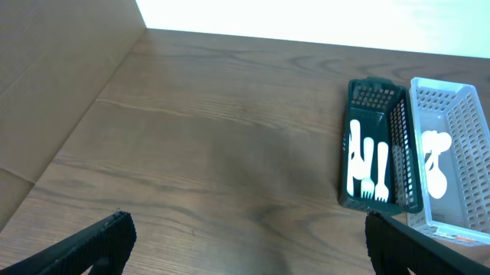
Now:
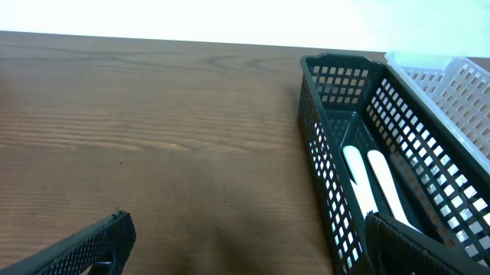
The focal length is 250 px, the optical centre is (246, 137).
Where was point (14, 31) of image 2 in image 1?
[171, 31]
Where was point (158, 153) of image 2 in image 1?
[261, 128]
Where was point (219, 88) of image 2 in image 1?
[297, 86]
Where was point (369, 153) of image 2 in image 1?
[379, 143]
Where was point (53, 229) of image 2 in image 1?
[221, 159]
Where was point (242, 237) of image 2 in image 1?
[299, 175]
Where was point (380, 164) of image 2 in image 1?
[383, 151]
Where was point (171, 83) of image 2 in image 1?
[267, 80]
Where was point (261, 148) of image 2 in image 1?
[316, 131]
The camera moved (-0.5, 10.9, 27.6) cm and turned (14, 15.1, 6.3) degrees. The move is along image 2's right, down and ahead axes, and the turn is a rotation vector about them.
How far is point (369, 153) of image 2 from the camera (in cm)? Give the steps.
Match in image 1: (379, 143)
Lens distortion: small
Without the rotation = (379, 143) rotated by (-14, -15.1, -6.3) degrees = (309, 192)
Disparity in x = 309 - 369 = -60 px
Pixels from centre = 309 - 246 = 63 px
Depth = (focal length × move right - pixels from centre × move ahead) / disparity = (250 × (-0.5) - 63 × 27.6) / (-60) = (-125 - 1738.8) / (-60) = -1863.8 / (-60) = 31.1 cm
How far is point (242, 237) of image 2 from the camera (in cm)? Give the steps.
Match in image 1: (299, 175)
Lens distortion: small
Without the rotation = (299, 175) rotated by (-14, -15.1, -6.3) degrees = (241, 237)
Disparity in x = 241 - 242 = -1 px, too small to triangulate
Depth by eye ≈ 23.8 cm
